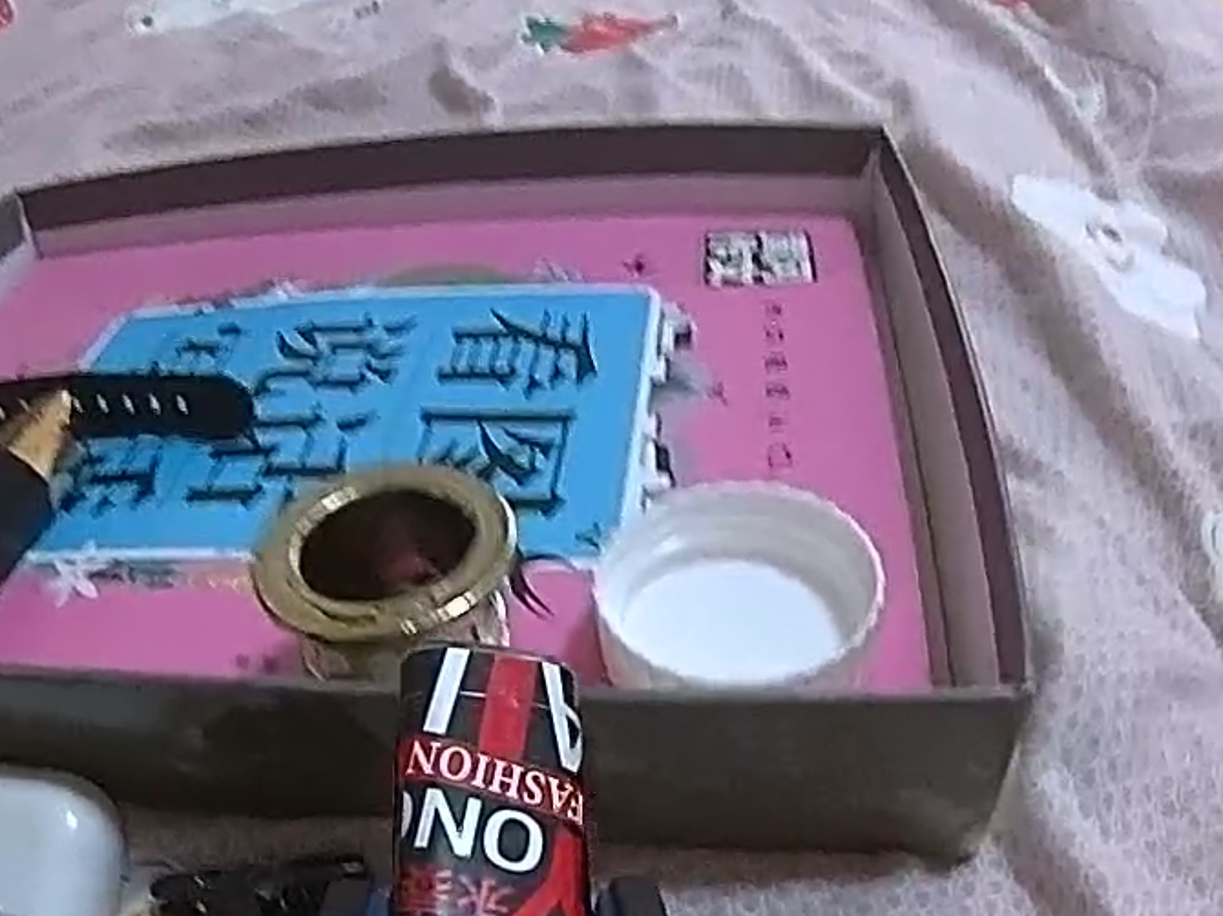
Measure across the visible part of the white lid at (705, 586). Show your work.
Real span ≈ 5.1 cm
Endpoints: (594, 586), (886, 586)
Span in pixels = 886 − 594 = 292 px
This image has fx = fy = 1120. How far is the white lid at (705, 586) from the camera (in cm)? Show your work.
Depth = focal length × real span / span in pixels = 1120 × 5.1 / 292 = 19.6 cm
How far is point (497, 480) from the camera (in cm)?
24.7
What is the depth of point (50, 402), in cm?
26.0
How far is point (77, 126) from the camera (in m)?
0.475
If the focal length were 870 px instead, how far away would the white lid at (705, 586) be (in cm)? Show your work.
Depth = focal length × real span / span in pixels = 870 × 5.1 / 292 = 15.2 cm
